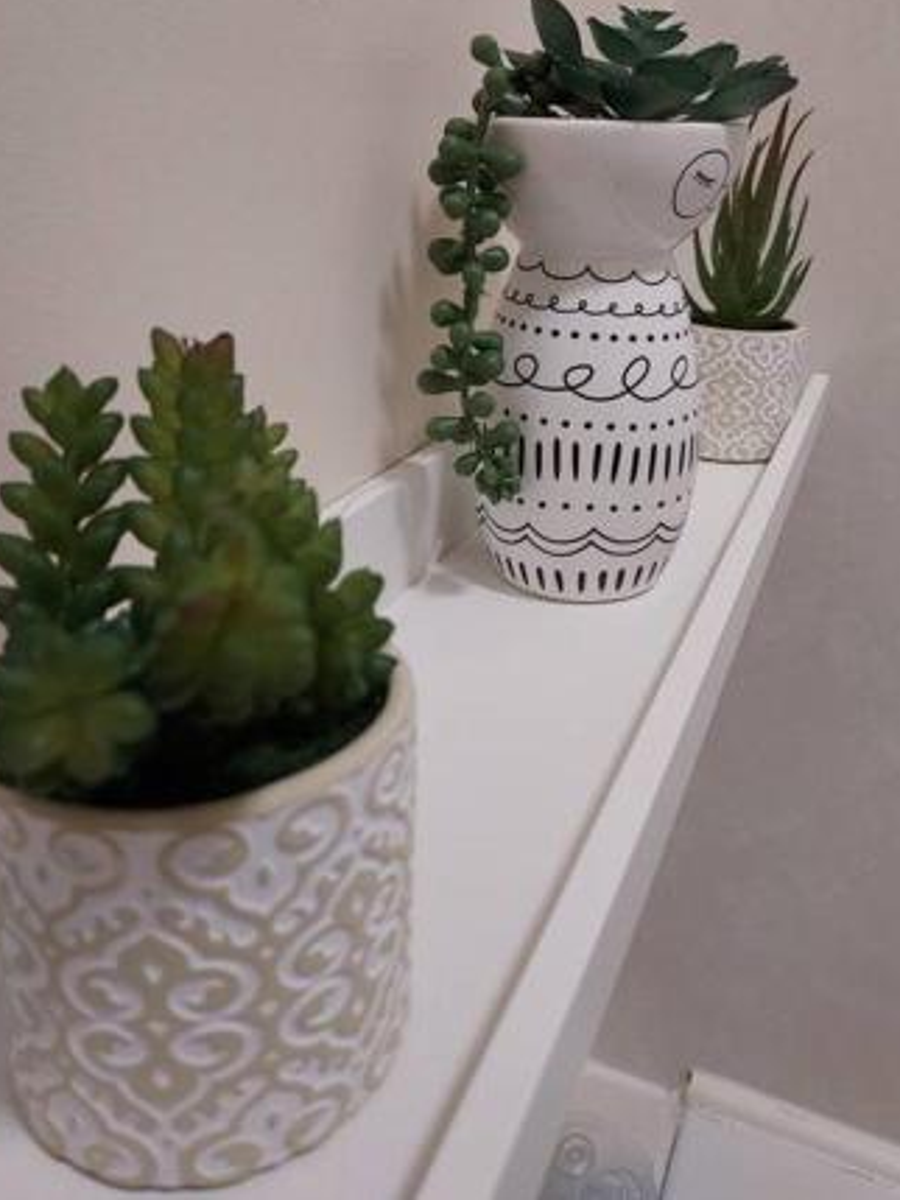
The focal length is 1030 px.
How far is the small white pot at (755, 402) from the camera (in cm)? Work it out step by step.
Endpoints: (749, 330), (749, 464)
Physical span ≈ 8.3 cm
Span in pixels = 464 - 330 = 134 px
Distance from the camera = focal length · physical span / span in pixels = 1030 · 8.3 / 134 = 63.8 cm
